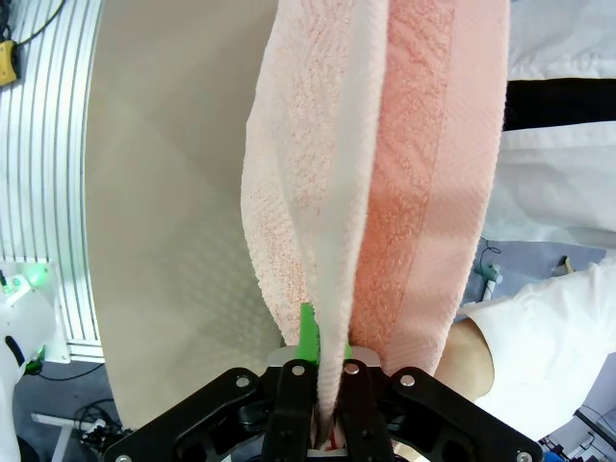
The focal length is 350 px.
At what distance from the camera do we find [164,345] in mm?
536

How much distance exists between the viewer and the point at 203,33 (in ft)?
1.389

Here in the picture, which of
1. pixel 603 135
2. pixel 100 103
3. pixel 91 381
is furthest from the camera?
pixel 91 381

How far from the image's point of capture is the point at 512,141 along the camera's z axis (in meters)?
0.445

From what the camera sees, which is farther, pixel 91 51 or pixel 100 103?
pixel 91 51

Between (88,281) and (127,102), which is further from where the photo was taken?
(88,281)

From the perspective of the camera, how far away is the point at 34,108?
481mm

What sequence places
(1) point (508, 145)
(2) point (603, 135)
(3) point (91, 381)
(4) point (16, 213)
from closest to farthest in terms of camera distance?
1. (2) point (603, 135)
2. (1) point (508, 145)
3. (4) point (16, 213)
4. (3) point (91, 381)

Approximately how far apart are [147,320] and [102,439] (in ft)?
5.208

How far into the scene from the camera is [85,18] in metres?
0.461

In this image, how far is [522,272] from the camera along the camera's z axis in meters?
2.002

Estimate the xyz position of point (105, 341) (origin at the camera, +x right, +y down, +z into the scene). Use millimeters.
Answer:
(-349, 180, 505)

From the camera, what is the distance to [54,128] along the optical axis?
1.659ft

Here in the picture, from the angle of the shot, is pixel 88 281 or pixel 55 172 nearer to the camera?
pixel 55 172

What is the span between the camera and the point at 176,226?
1.613 ft

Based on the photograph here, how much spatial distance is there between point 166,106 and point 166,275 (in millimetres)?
254

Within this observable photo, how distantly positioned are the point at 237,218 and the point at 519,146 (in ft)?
1.429

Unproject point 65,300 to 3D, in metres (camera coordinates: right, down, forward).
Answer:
(-0.509, 0.136, 0.594)

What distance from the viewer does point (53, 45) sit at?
17.99 inches

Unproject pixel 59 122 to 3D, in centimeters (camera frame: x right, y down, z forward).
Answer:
(-46.7, -21.1, 50.6)

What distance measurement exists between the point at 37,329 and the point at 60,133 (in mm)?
383

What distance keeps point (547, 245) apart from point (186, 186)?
2397mm

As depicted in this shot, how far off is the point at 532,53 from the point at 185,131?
54.6 cm
